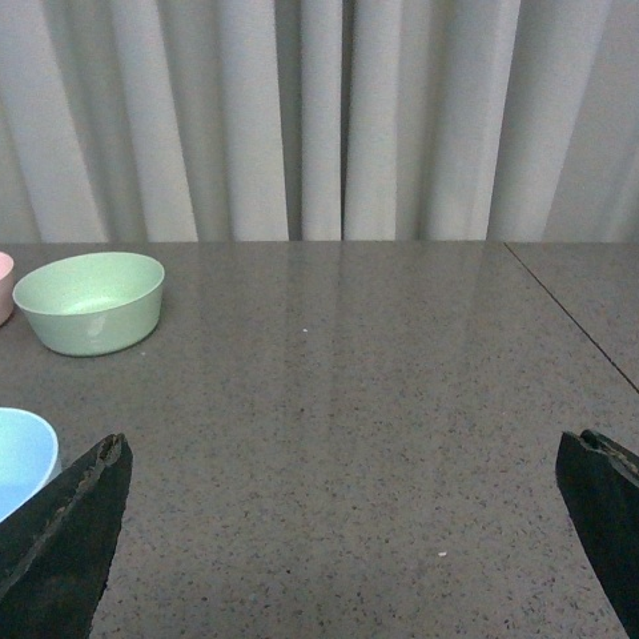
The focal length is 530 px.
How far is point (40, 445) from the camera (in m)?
0.224
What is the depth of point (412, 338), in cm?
43.4
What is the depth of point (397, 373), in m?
0.389
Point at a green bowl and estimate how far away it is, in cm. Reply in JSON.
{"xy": [97, 296], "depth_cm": 48.4}
